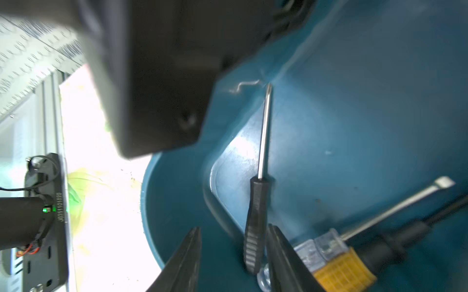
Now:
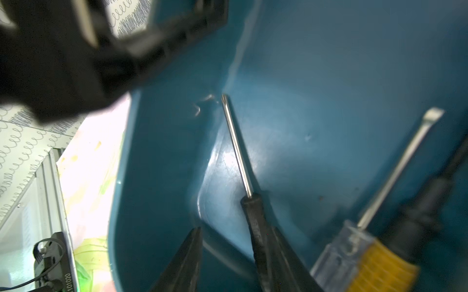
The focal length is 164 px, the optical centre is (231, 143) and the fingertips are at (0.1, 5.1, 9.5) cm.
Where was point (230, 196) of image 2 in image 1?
[242, 173]
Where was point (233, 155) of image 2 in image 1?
[256, 142]
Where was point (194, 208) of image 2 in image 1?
[207, 173]
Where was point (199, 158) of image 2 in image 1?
[226, 133]
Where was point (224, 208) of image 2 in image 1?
[233, 181]
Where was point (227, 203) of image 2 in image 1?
[237, 178]
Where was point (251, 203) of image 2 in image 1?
[260, 184]
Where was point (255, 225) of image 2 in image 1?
[256, 202]
